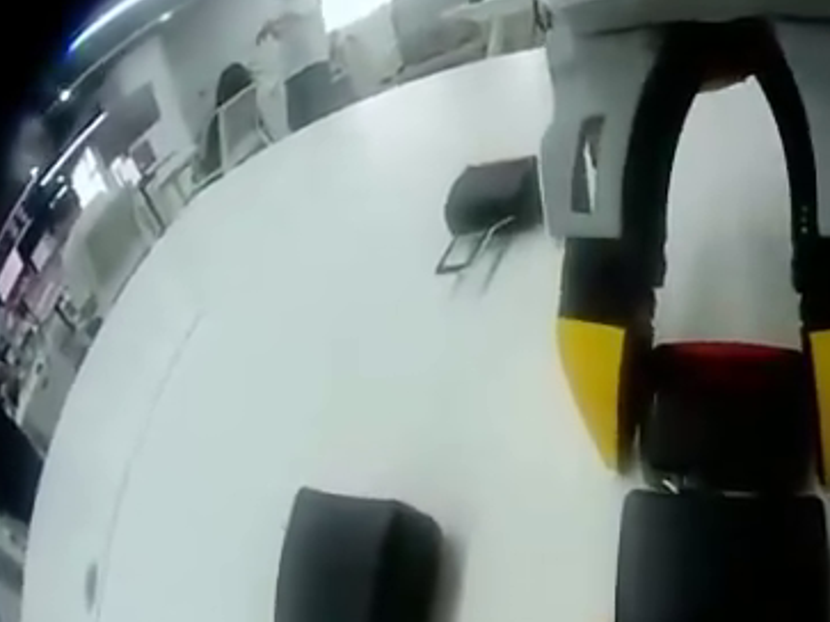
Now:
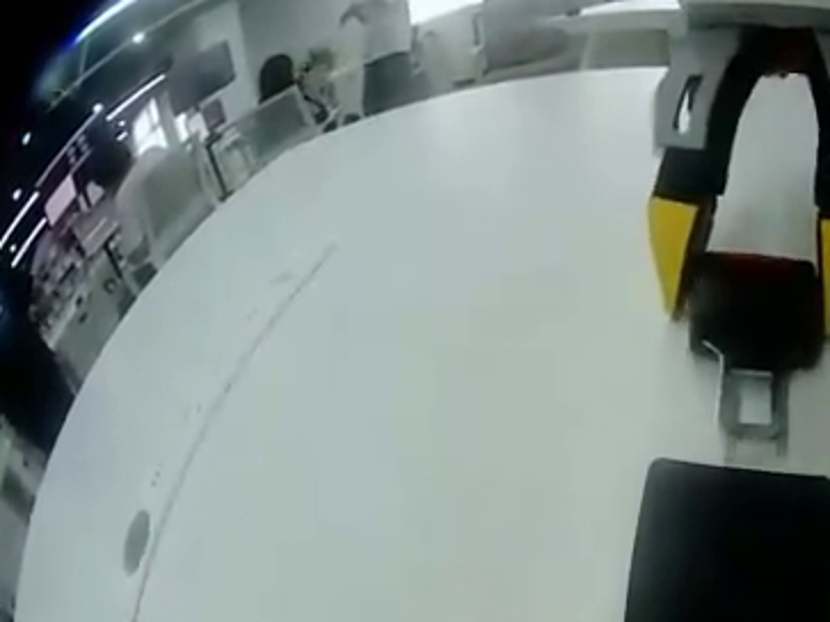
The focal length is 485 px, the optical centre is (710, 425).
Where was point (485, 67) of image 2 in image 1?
[400, 65]
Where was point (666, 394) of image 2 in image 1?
[369, 394]
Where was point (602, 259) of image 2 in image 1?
[366, 271]
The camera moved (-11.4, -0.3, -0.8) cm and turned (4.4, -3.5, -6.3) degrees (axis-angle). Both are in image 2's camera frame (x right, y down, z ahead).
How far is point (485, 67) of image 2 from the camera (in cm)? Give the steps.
Same point in image 1: (400, 65)
Lens distortion: too large to triangulate
Depth by eye ≈ 234.3 cm
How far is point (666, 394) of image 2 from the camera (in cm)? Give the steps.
Same point in image 1: (369, 394)
Lens distortion: too large to triangulate
Depth by eye ≈ 18.4 cm
